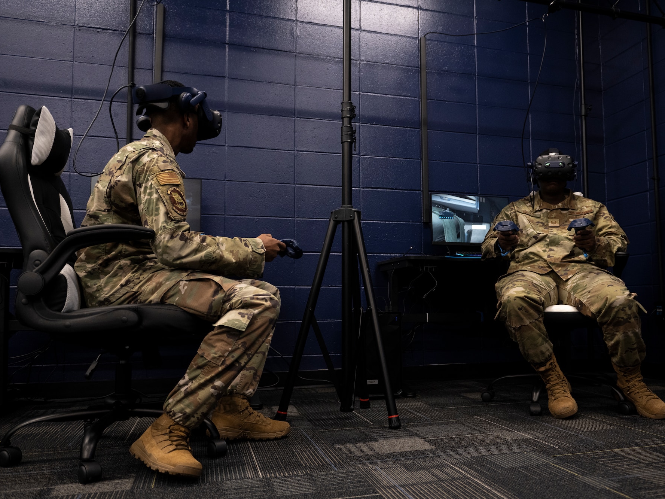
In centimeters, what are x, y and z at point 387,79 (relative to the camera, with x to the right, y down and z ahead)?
(37, -115, 331)

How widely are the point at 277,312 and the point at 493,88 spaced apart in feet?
8.97

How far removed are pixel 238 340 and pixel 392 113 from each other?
233 cm

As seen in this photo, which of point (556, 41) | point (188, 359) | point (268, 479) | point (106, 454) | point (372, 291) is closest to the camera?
point (268, 479)

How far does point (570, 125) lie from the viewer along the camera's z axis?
3603mm

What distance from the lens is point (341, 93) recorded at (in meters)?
3.24

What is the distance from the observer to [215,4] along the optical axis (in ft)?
9.98

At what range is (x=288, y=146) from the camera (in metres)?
3.10

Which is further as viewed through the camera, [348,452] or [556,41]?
[556,41]

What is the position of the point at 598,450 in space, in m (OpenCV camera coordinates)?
(0.84, 0.63, 1.54)

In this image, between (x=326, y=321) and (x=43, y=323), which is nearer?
(x=43, y=323)

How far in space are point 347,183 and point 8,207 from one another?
1.19 m

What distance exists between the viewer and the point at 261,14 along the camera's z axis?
3119 mm

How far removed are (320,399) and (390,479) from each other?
1.24m

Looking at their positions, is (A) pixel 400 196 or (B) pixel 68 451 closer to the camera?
(B) pixel 68 451

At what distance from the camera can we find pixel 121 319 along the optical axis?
1336 mm

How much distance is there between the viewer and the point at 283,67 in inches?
123

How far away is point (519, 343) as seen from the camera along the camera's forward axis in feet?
7.10

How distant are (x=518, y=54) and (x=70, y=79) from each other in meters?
2.98

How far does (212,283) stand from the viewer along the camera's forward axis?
1.44 meters

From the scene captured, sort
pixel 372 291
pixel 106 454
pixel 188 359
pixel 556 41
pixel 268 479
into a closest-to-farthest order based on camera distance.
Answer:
pixel 268 479, pixel 106 454, pixel 372 291, pixel 188 359, pixel 556 41

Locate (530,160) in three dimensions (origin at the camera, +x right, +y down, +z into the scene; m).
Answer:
(1.41, -0.63, 3.49)

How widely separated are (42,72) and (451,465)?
9.55 ft
